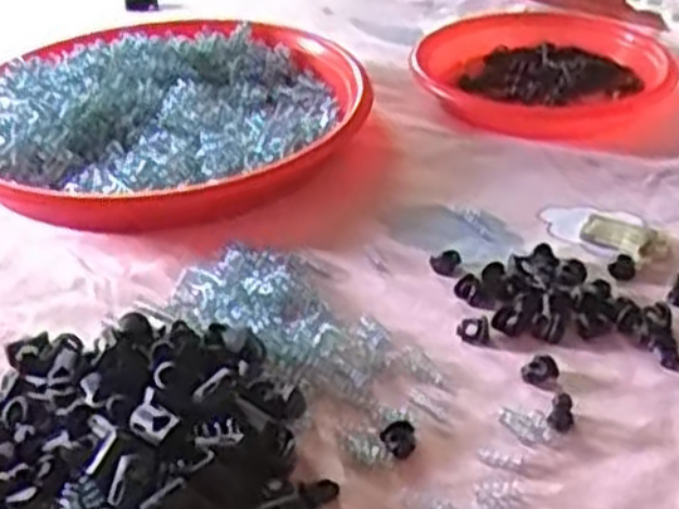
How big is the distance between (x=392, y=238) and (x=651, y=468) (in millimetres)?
187

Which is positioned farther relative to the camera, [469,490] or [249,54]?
[249,54]

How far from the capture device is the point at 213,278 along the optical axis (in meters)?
0.468

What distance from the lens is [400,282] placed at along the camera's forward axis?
477 millimetres

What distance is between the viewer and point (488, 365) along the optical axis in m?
0.424

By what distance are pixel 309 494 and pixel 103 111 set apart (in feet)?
1.040

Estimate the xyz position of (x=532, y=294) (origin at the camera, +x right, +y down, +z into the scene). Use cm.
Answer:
(8.8, 1.8, 45.0)

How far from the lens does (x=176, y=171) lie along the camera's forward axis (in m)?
0.530

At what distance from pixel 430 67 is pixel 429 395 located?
0.371 metres

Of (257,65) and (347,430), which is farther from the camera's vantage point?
(257,65)

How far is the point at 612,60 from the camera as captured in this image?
0.709 m

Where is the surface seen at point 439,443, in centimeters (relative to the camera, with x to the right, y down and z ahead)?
(3.9, 7.4, 38.3)

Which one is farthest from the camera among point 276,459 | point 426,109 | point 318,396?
point 426,109

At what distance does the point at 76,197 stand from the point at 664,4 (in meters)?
0.531

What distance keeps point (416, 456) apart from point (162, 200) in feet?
0.679

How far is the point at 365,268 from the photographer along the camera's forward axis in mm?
481

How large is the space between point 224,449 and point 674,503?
16.3 centimetres

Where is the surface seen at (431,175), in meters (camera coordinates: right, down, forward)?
(0.053, -0.046, 0.569)

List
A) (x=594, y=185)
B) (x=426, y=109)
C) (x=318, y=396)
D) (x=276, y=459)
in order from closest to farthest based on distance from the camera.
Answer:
1. (x=276, y=459)
2. (x=318, y=396)
3. (x=594, y=185)
4. (x=426, y=109)

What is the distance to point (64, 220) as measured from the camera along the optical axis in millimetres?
524

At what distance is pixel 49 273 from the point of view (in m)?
0.486

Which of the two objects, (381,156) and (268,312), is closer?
(268,312)

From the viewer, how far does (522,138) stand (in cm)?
61.1
